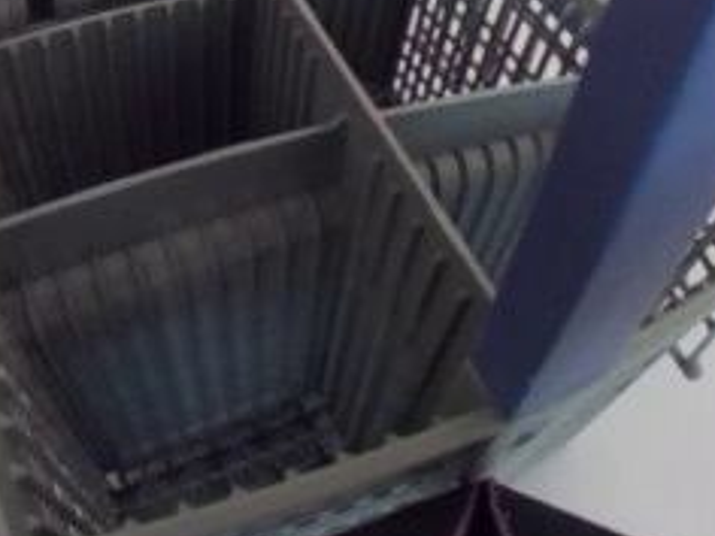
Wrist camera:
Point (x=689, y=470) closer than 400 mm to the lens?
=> Yes
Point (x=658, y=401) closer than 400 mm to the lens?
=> Yes
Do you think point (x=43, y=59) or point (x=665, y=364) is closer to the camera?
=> point (x=43, y=59)
